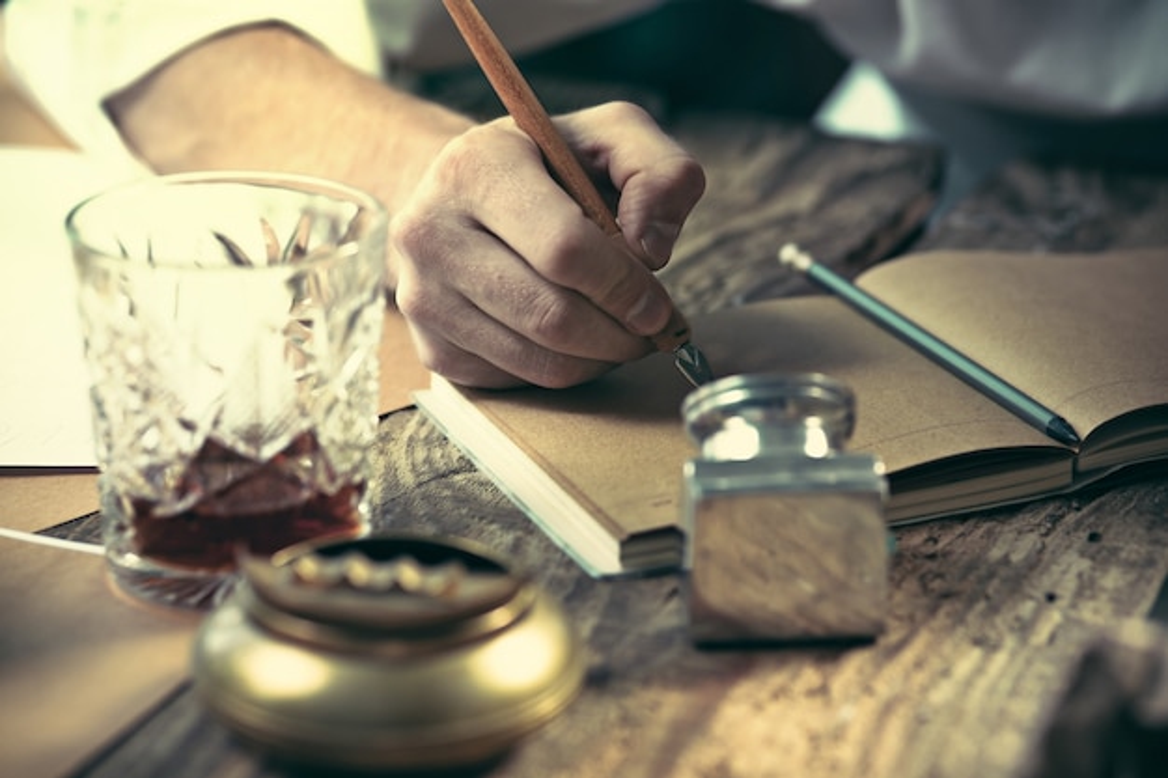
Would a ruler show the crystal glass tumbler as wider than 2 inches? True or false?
true
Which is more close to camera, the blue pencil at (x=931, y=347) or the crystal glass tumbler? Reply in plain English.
The crystal glass tumbler is nearer the lens.
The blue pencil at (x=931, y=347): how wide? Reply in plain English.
Approximately 0.2 inches.
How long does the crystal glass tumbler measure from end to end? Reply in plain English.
Probably 4.1 inches.
